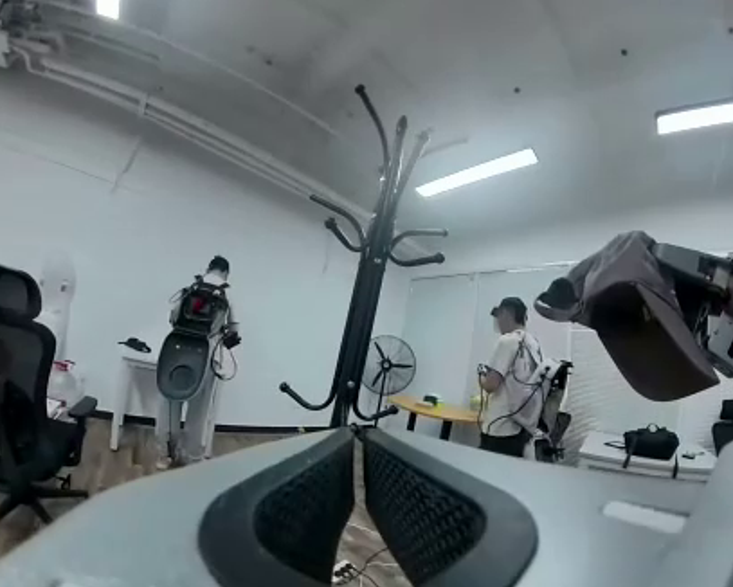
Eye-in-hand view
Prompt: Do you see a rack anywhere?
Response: yes

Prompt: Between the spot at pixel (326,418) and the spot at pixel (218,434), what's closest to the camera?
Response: the spot at pixel (218,434)

